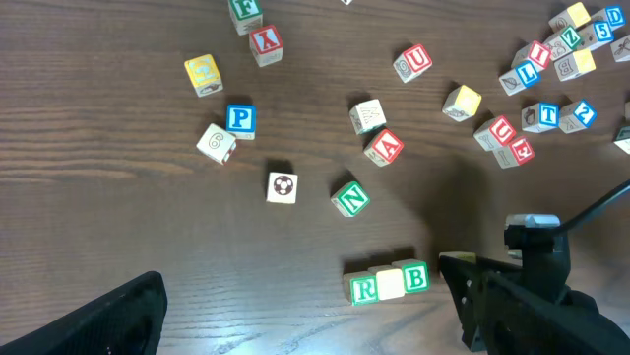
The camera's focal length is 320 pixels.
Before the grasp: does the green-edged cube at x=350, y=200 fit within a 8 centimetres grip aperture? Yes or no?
yes

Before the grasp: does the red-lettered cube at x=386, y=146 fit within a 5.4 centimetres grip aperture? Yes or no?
yes

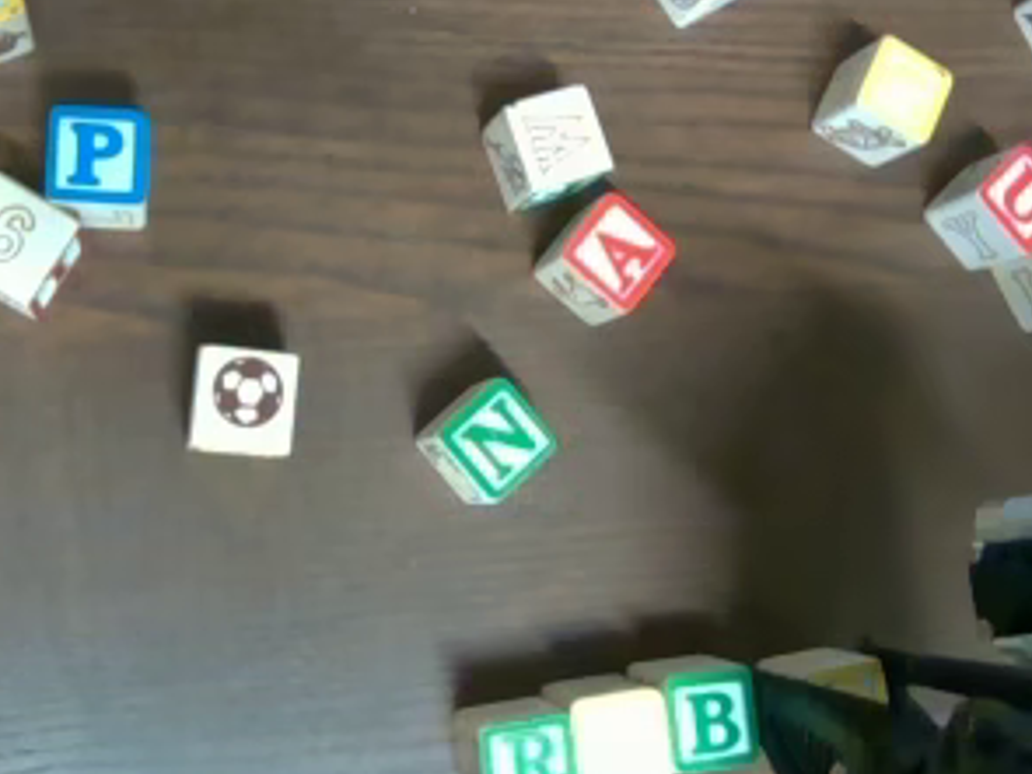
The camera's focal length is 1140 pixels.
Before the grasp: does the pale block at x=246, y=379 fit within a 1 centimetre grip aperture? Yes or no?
no

